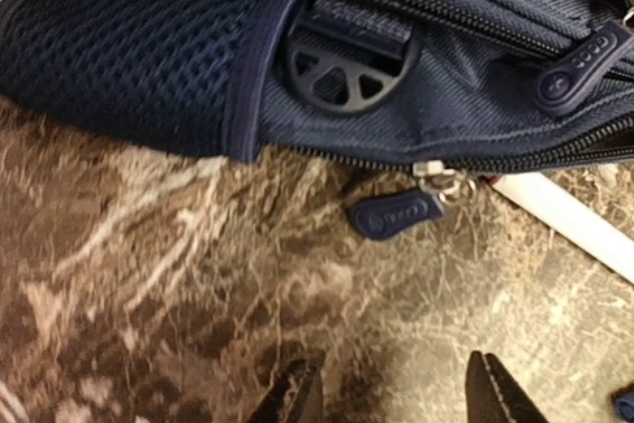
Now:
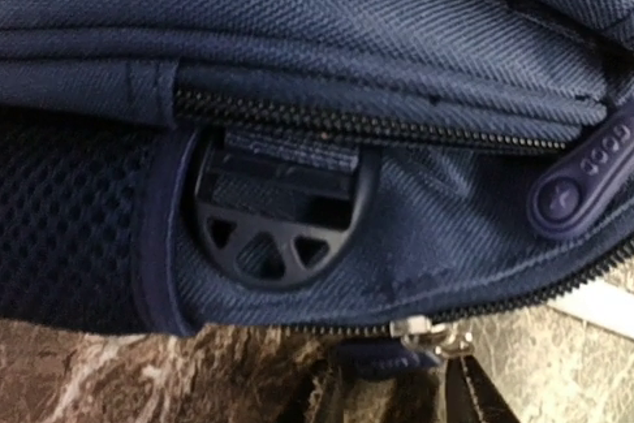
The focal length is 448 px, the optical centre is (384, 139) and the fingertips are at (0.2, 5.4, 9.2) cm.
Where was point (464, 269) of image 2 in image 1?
[473, 127]
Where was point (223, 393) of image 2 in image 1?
[248, 240]
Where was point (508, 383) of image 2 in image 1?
[486, 267]
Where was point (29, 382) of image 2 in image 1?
[61, 221]
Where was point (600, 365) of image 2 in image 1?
[562, 271]
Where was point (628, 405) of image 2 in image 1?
[583, 314]
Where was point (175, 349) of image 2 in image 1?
[211, 197]
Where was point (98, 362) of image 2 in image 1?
[136, 204]
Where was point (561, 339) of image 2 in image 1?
[532, 241]
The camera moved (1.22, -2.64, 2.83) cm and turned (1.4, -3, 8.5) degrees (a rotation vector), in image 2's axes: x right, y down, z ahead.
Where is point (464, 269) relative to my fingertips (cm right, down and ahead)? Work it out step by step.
In image 1: (473, 127)
Lens distortion: small
Without the rotation = (473, 127) rotated by (-1.4, 3, -8.5) degrees = (496, 123)
Parallax in y = 123 - 269 = -146 px
Pixels from centre = 123 - 139 = -16 px
Depth = (focal length · move down - pixels from centre · move ahead) / parallax = (448 · (-2.64) - (-16) · 2.83) / (-146) = (-1182.72 - (-45.28)) / (-146) = -1137.44 / (-146) = 7.8 cm
Right of the camera = (x - centre x) · depth / focal length = (464 - 384) · 7.8 / 448 = 1.4 cm
Down from the camera = (y - centre y) · depth / focal length = (269 - 139) · 7.8 / 448 = 2.3 cm
Offset = (right, down, depth) - fingertips = (1.4, 2.3, 7.8) - (0.2, 5.4, 9.2) = (1.2, -3.1, -1.4) cm
Is that point where the fingertips would close? no
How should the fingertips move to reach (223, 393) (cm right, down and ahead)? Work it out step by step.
In image 1: (248, 240)
Lens distortion: too large to triangulate
Estimated depth ≈ 9.3 cm
Right of the camera ≈ -4.0 cm
Down from the camera ≈ 6.3 cm
Offset = (right, down, depth) - fingertips = (-4.0, 6.3, 9.3) - (0.2, 5.4, 9.2) = (-4.2, 0.9, 0.1) cm
Is that point where the fingertips would close? maybe
